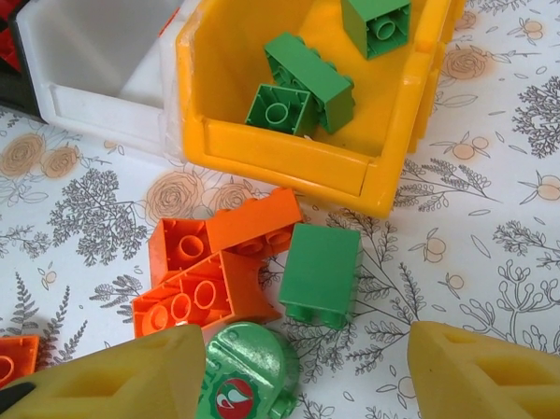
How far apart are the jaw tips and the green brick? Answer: Around 71 mm, I'd say.
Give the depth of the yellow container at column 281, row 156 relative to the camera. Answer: The depth is 185 mm.
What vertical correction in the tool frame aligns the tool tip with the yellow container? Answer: 14 mm up.
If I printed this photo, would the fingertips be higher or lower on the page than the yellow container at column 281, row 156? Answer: In the photo, the fingertips appear lower than the yellow container at column 281, row 156.
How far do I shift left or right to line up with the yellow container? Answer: About 10 mm left, I think.
